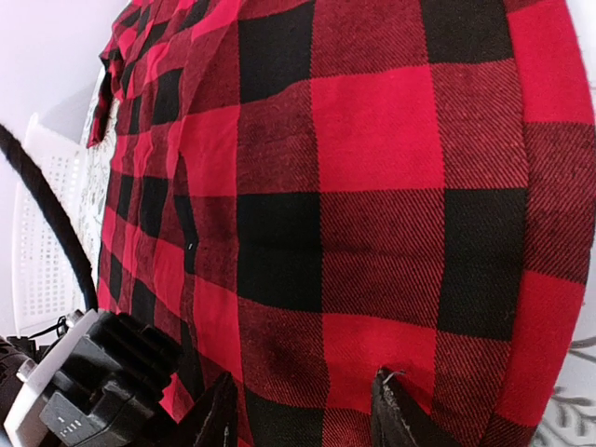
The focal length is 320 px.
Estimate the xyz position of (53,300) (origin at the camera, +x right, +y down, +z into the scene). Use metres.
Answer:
(-0.404, 0.129, 0.402)

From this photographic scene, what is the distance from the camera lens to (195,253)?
0.143 metres

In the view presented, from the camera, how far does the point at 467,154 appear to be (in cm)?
7.1

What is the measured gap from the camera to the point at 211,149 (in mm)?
135

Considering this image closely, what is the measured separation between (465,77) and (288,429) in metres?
0.127

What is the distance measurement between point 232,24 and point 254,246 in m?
0.107

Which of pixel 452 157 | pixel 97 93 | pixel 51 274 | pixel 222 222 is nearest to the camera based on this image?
pixel 452 157

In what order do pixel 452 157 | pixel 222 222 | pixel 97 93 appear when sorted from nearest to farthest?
pixel 452 157
pixel 222 222
pixel 97 93

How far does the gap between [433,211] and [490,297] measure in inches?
1.03

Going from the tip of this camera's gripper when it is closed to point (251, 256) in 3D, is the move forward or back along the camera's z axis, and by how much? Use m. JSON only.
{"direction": "forward", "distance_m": 0.023}

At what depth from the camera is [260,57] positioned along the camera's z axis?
0.386 feet

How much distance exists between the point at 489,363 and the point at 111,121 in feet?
1.340

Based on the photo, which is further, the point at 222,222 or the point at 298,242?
the point at 222,222

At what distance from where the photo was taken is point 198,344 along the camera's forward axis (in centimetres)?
13.7

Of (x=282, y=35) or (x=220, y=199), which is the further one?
(x=220, y=199)

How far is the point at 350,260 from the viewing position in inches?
3.64

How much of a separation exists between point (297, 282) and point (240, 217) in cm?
3.6

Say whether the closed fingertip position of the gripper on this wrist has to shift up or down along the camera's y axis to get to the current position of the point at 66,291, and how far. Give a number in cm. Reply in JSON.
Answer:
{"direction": "down", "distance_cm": 6.3}

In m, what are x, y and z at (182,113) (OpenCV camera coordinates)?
(-0.061, -0.057, 0.153)

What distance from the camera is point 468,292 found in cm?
7.0

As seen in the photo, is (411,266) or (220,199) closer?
(411,266)

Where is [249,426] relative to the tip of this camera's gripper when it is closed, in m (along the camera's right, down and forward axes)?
(-0.022, 0.032, 0.018)

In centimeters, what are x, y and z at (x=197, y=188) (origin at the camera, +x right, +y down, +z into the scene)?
(-4.7, -1.5, 14.0)

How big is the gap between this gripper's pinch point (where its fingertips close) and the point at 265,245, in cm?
5.0

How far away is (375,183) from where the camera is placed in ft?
0.286

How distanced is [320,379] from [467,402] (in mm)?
47

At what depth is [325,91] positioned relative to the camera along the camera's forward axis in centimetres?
9.8
